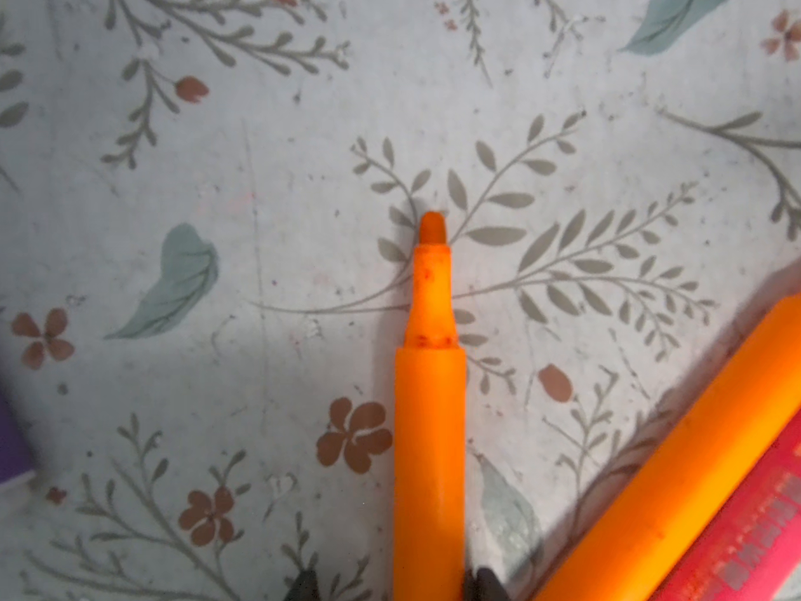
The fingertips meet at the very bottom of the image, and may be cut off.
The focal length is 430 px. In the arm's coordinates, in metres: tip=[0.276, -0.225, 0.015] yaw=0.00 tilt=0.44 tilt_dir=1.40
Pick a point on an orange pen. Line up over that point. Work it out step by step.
Orange pen: pixel (429, 471)
Going straight down, the gripper lands at: (391, 597)
Error right in the image ≈ 0.008 m
Error up in the image ≈ 0.028 m
Image right, in the arm's axes = (cos(yaw), sin(yaw)) = (cos(0.00), sin(0.00)) = (1.000, 0.000)
Image up, in the arm's axes = (-sin(yaw), cos(yaw)) = (0.000, 1.000)
Move = error right × image right + error up × image up = 0.008 × (1.000, 0.000) + 0.028 × (0.000, 1.000) = (0.008, 0.028) m
Target = tip + move = (0.276, -0.225) + (0.008, 0.028) = (0.284, -0.197) m
Distance to move = √(0.008² + 0.028²) = 0.029 m
Already lined up (within 0.02 m)? 0.029 ≥ 0.02, so no
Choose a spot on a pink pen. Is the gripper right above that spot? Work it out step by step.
Pink pen: pixel (774, 529)
Going straight down, the gripper lands at: (391, 597)
Error right in the image ≈ 0.083 m
Error up in the image ≈ 0.014 m
Image right, in the arm's axes = (cos(yaw), sin(yaw)) = (cos(0.00), sin(0.00)) = (1.000, 0.000)
Image up, in the arm's axes = (-sin(yaw), cos(yaw)) = (0.000, 1.000)
Move = error right × image right + error up × image up = 0.083 × (1.000, 0.000) + 0.014 × (0.000, 1.000) = (0.083, 0.014) m
Target = tip + move = (0.276, -0.225) + (0.083, 0.014) = (0.359, -0.211) m
Distance to move = √(0.083² + 0.014²) = 0.084 m
Lined up (within 0.02 m)? 0.084 ≥ 0.02, so no
